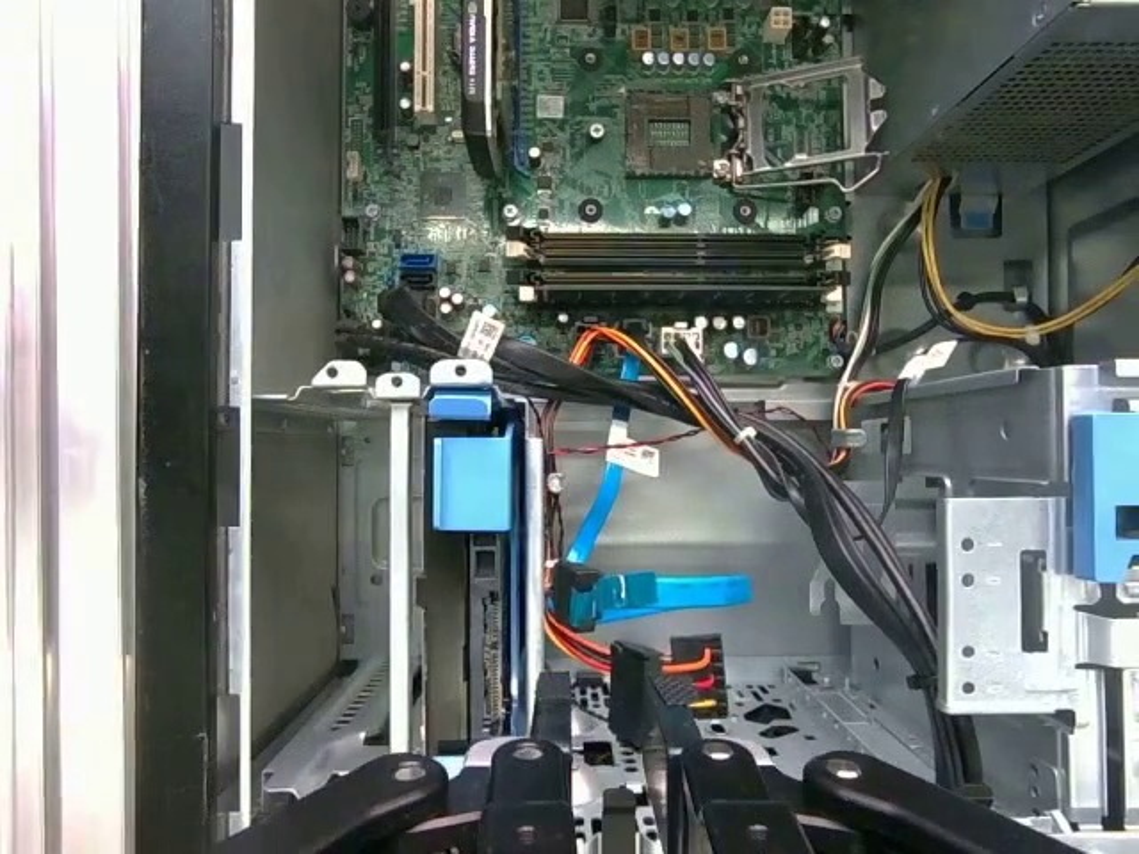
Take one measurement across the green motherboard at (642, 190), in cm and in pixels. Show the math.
Physical size ≈ 24.0 cm
Endpoints: (342, 190), (839, 190)
Apparent size = 839 − 342 = 497 px
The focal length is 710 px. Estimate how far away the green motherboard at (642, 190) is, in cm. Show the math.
Depth = focal length × physical size ÷ apparent size = 710 × 24.0 ÷ 497 = 34.3 cm
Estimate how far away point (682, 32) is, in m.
0.338
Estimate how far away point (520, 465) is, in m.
0.210
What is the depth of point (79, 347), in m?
0.357
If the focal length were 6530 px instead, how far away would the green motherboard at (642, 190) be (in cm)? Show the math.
Depth = focal length × physical size ÷ apparent size = 6530 × 24.0 ÷ 497 = 315.3 cm
